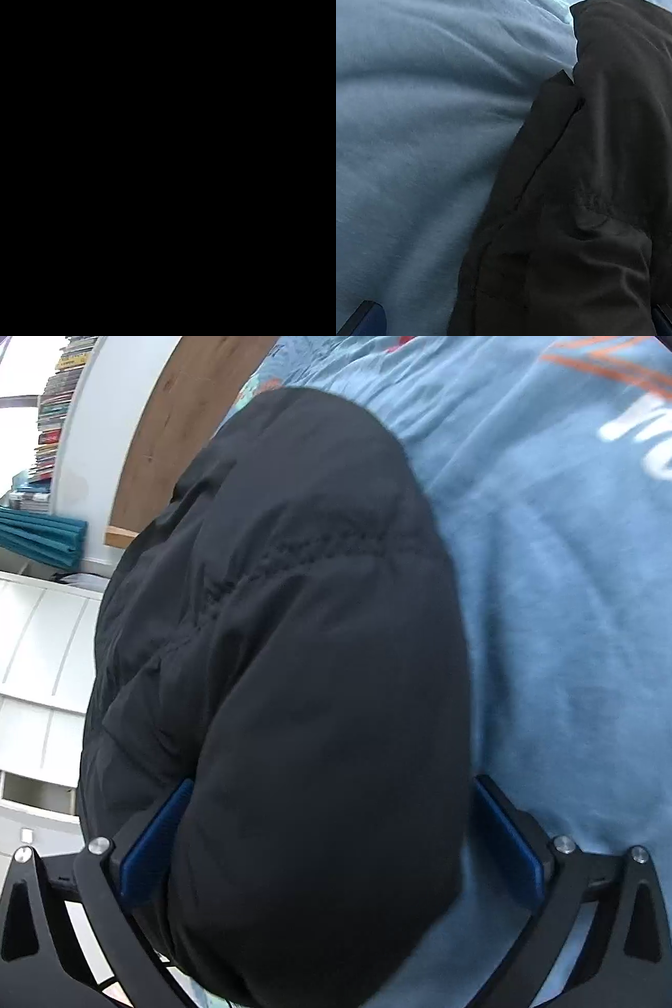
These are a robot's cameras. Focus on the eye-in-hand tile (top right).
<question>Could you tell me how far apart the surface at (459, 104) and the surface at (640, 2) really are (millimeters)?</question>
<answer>131</answer>
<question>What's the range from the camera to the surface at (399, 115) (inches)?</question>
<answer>5.2</answer>
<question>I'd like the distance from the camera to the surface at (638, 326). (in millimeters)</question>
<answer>76</answer>
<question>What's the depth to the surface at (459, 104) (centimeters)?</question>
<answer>15.5</answer>
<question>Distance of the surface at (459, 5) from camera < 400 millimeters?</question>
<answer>yes</answer>
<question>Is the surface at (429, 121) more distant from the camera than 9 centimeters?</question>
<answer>yes</answer>
